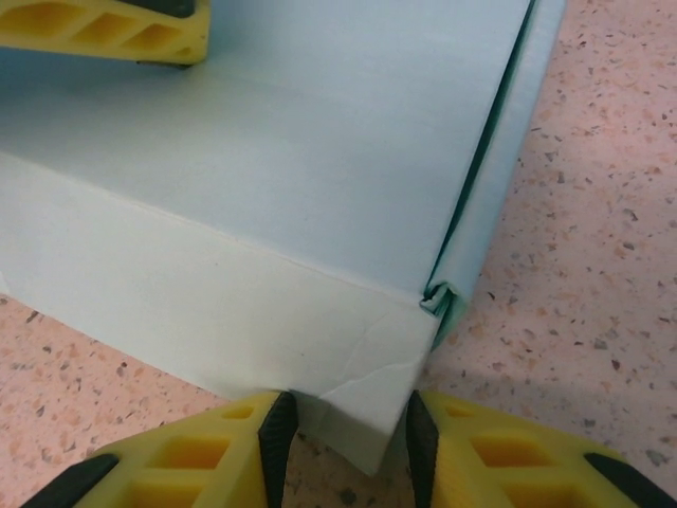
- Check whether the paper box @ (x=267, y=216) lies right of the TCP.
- no
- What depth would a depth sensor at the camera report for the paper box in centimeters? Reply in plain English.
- The paper box sits about 8 cm away.
